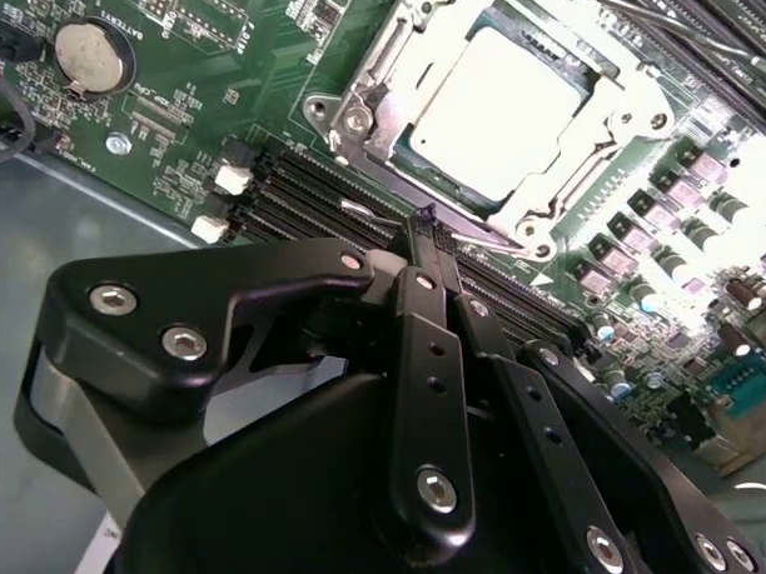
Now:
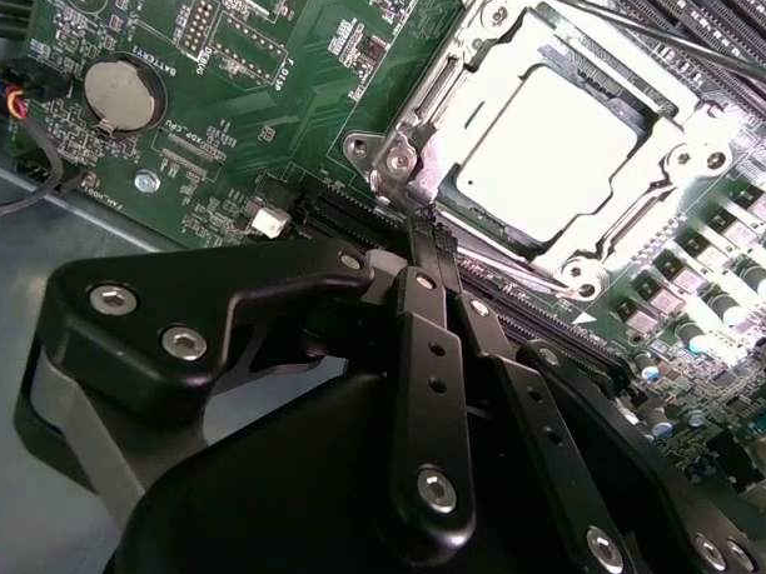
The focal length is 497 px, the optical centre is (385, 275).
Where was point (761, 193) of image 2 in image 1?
[702, 152]
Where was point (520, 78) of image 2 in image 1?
[466, 39]
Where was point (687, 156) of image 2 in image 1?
[630, 116]
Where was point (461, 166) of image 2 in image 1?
[414, 126]
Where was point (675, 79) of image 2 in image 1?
[615, 41]
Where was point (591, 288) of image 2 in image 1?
[547, 249]
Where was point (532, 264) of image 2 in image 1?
[488, 224]
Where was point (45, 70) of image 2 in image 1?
[18, 34]
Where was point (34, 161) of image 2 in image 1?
[9, 122]
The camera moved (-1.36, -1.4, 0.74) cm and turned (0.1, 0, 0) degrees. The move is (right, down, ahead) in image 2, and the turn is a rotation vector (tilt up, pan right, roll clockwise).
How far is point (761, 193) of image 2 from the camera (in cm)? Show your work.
Same point in image 1: (702, 152)
Lens distortion: small
With the camera's turn undone = (702, 152) rotated by (-0.1, 0, 0) degrees = (702, 153)
Shift in x = 702 - 761 = -59 px
Pixels from centre = 702 - 385 = 317 px
Depth = (focal length · move right - pixels from centre · move ahead) / shift = (497 · (-1.36) - 317 · 0.74) / (-59) = (-675.92 - 234.58) / (-59) = -910.5 / (-59) = 15.4 cm
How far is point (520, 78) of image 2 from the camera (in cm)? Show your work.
Same point in image 1: (466, 39)
Lens distortion: small
With the camera's turn undone = (466, 39) rotated by (-0.1, 0, 0) degrees = (466, 40)
Shift in x = 466 - 520 = -54 px
Pixels from centre = 466 - 385 = 81 px
Depth = (focal length · move right - pixels from centre · move ahead) / shift = (497 · (-1.36) - 81 · 0.74) / (-54) = (-675.92 - 59.94) / (-54) = -735.86 / (-54) = 13.6 cm
